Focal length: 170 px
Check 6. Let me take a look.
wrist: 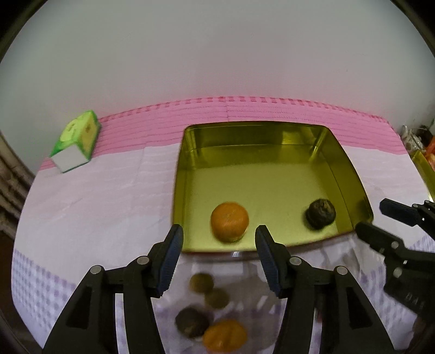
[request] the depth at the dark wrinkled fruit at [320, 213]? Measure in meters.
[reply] 0.175 m.
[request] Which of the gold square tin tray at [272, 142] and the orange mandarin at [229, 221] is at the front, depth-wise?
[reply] The orange mandarin.
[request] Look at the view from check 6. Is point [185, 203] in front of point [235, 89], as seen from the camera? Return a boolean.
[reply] True
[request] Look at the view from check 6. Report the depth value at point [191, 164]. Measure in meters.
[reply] 0.250 m.
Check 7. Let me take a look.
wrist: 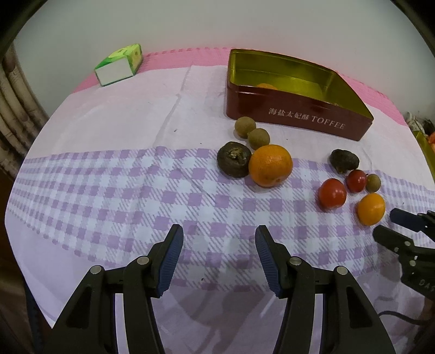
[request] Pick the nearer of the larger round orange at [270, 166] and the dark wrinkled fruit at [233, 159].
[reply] The larger round orange.
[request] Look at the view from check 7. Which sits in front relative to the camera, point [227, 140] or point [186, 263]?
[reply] Point [186, 263].
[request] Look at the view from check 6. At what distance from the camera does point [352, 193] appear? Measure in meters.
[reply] 0.183 m.
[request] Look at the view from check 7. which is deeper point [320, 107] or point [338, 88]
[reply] Point [338, 88].
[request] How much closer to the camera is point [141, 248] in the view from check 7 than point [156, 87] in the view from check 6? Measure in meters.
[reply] 0.197 m.
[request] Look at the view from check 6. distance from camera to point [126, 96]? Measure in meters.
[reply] 0.335 m.
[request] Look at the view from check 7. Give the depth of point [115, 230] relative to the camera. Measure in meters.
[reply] 0.141 m.
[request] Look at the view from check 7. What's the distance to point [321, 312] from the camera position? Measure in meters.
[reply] 0.103 m.
